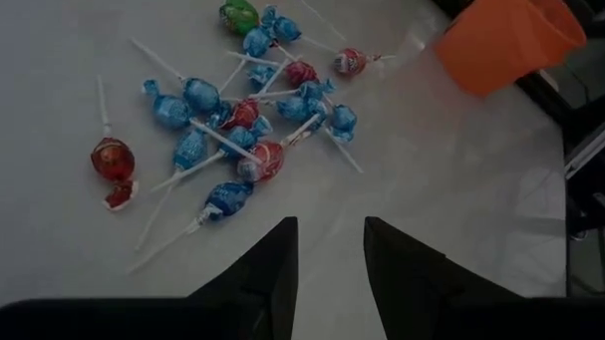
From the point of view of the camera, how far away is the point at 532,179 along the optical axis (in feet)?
1.385

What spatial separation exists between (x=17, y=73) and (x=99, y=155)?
7.2 centimetres

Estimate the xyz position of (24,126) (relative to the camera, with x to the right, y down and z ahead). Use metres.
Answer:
(-0.151, -0.024, 0.174)

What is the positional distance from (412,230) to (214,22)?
246 mm

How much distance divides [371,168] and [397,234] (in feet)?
0.669

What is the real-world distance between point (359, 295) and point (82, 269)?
0.169 m

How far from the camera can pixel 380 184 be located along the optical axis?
28.5 centimetres

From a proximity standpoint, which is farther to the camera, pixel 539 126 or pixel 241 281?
pixel 539 126

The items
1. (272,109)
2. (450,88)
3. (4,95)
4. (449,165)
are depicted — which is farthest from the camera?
(450,88)

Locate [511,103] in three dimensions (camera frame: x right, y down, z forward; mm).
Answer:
(327, -104, 502)

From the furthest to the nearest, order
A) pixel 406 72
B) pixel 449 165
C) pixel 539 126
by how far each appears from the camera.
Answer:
pixel 539 126 > pixel 406 72 > pixel 449 165

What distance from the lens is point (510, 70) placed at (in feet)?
1.321

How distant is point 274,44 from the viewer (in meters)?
0.286

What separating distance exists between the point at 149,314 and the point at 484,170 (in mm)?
415

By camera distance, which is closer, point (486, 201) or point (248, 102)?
point (248, 102)

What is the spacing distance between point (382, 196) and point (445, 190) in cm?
8.8

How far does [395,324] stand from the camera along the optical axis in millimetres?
79

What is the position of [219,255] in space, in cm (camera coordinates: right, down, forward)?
(-5.0, 5.2, 19.3)

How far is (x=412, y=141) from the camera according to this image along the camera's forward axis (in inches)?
13.24

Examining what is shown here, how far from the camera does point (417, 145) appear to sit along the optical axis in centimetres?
33.8

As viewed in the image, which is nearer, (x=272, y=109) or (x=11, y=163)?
(x=11, y=163)

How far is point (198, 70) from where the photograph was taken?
246mm

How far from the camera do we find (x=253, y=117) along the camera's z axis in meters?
0.233
